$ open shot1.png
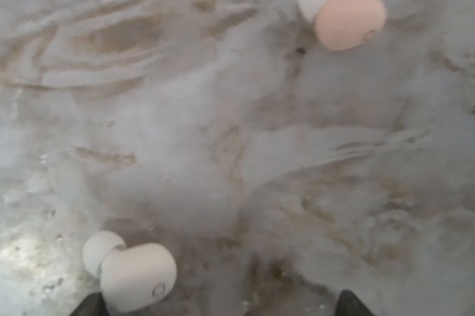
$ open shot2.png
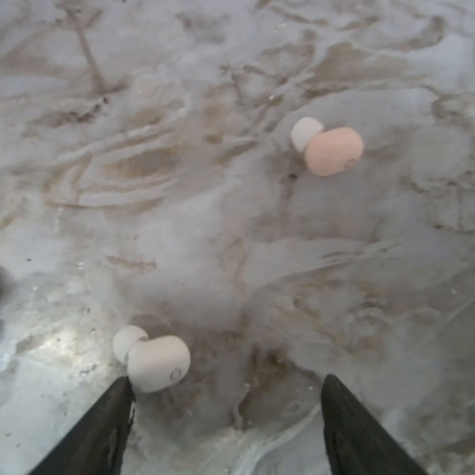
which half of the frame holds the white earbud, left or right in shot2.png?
Left
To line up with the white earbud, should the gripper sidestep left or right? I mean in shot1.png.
Left
